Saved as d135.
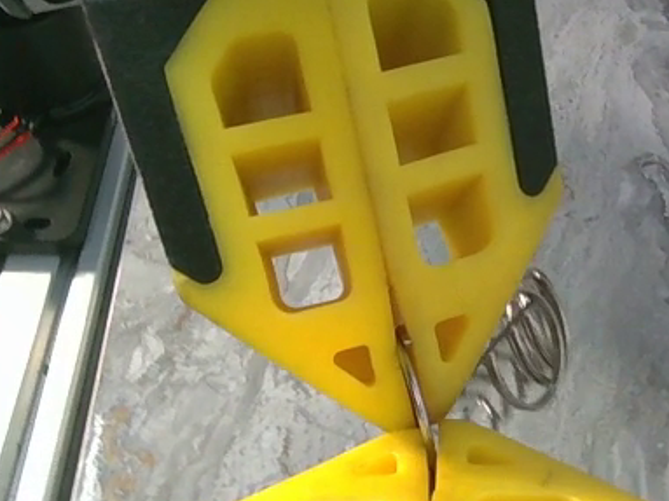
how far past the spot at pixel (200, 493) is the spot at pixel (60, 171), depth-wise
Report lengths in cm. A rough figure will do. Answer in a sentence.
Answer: That's about 8 cm.
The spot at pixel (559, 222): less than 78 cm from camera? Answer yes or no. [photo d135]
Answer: yes
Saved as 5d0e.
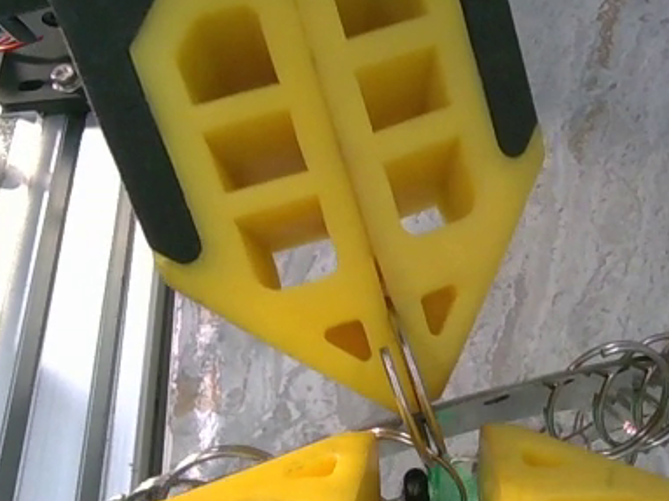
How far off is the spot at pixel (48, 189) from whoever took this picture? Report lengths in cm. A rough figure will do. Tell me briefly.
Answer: About 30 cm.
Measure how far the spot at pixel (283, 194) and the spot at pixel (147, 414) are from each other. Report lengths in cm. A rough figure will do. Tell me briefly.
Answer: Estimated: 19 cm.
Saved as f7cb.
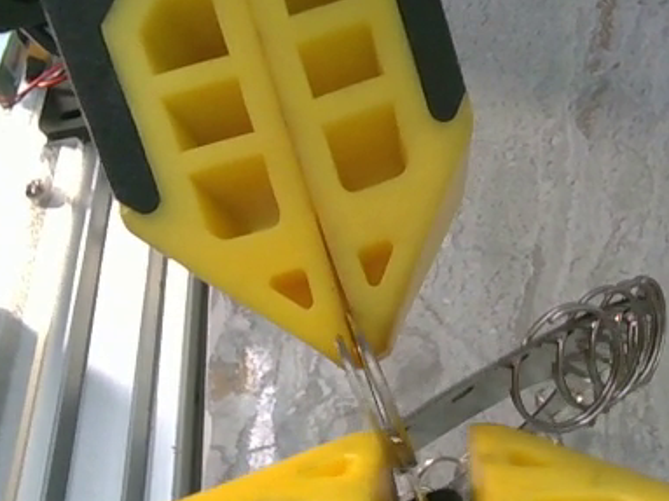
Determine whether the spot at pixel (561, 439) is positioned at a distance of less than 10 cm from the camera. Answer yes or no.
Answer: no
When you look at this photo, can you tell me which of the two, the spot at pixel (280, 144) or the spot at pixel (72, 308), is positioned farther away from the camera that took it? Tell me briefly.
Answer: The spot at pixel (72, 308).
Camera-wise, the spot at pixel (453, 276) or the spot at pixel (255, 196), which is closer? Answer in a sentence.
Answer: That's the spot at pixel (255, 196).
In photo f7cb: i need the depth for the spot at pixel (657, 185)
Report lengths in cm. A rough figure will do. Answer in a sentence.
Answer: That's 26 cm.
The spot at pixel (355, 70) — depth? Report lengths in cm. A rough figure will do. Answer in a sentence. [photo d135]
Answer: It's about 8 cm away.
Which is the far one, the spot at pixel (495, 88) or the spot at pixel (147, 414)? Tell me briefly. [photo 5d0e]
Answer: the spot at pixel (147, 414)
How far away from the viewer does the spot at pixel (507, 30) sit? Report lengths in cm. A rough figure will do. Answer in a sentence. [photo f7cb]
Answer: The depth is 32 cm.
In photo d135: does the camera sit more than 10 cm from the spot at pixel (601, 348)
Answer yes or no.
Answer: yes
